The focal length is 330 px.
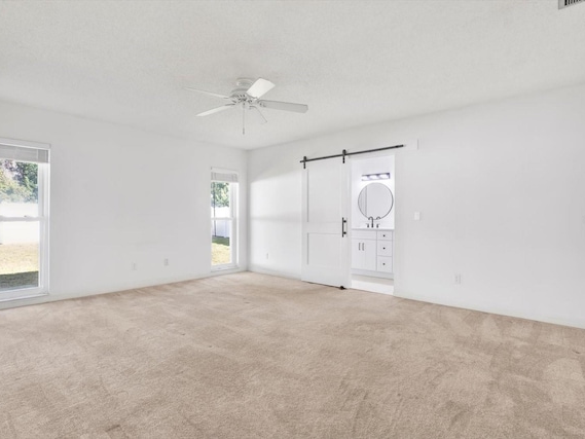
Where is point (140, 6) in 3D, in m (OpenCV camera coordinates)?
(-1.08, -1.51, 2.31)

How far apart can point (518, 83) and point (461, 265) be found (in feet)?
7.44

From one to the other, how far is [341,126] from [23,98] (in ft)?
14.6

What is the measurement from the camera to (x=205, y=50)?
114 inches

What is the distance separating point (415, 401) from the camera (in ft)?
7.06

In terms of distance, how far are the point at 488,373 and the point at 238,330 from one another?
232 centimetres

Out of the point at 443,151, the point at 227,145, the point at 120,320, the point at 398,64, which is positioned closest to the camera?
the point at 398,64

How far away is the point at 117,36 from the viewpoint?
2.68 metres

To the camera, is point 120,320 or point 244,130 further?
point 244,130

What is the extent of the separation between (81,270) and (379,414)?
4.74m

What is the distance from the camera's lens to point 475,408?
2.07 m

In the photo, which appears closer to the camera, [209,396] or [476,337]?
[209,396]

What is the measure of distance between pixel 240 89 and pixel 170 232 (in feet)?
11.3

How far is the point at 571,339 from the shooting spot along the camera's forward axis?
10.6ft

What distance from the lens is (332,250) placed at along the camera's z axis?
5874 mm

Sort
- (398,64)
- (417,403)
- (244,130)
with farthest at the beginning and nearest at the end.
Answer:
(244,130)
(398,64)
(417,403)

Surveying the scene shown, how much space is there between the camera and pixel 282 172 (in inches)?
263

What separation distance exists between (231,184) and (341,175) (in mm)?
2682

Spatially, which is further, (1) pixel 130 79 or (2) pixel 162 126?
(2) pixel 162 126

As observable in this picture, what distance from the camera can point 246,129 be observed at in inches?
218

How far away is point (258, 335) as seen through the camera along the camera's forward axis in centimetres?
335

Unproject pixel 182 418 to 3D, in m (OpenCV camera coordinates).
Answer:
(-0.66, 1.20, 1.97)

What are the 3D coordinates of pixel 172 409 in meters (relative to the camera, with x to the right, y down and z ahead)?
(-0.76, 1.20, 2.06)
